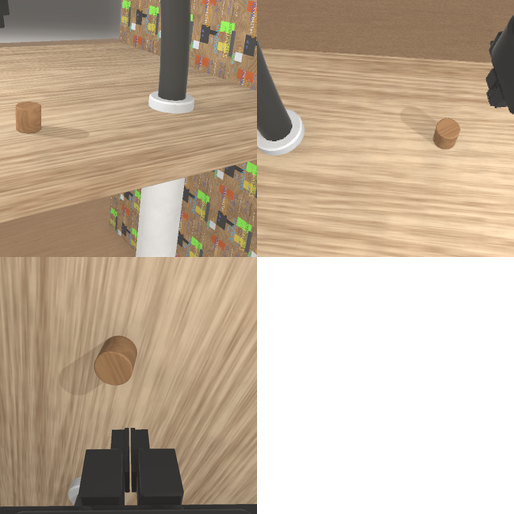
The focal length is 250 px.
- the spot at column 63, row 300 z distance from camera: 26.3 centimetres
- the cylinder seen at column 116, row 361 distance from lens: 24.8 centimetres
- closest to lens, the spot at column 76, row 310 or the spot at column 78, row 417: the spot at column 76, row 310
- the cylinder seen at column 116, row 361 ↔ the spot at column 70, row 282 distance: 9.2 centimetres
